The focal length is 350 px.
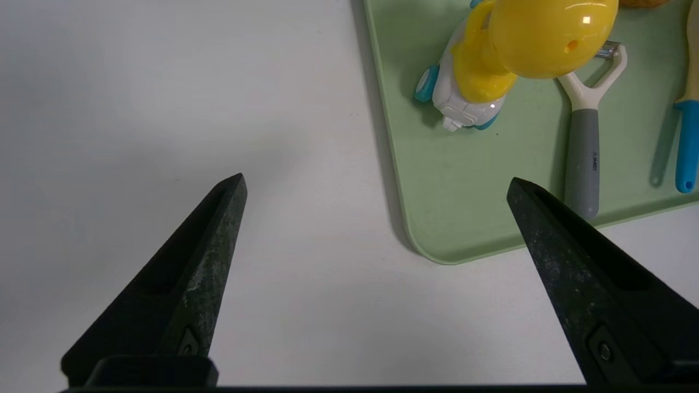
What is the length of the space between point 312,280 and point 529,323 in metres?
0.18

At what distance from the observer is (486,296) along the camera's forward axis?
270 mm

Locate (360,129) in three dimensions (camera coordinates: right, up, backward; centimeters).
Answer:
(0.8, 4.9, -25.2)

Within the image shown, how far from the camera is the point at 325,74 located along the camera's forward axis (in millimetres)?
247

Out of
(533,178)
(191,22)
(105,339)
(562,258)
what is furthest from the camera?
(533,178)

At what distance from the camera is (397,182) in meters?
0.25

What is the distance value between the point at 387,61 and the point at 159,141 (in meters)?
0.17

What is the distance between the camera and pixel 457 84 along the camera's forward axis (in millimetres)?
222

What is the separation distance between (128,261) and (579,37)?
278mm

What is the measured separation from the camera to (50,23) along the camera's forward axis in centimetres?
21.8

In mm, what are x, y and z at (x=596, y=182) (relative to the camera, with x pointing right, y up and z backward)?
(184, 13, -259)

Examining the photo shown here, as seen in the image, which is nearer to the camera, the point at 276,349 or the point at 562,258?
the point at 562,258

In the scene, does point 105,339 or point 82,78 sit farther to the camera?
point 82,78

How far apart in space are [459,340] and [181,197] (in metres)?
0.23

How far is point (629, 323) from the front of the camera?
6.9 centimetres

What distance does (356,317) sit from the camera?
25.3 centimetres

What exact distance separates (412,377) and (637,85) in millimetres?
299

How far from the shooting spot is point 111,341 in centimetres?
6.4

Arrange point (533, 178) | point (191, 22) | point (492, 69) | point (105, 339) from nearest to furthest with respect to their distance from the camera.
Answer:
point (105, 339), point (492, 69), point (191, 22), point (533, 178)

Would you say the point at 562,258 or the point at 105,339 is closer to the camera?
the point at 105,339

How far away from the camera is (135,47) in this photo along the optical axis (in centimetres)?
22.6

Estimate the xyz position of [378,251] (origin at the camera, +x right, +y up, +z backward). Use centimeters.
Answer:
(2.1, -3.8, -25.5)

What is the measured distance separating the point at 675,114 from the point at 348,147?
0.28 m
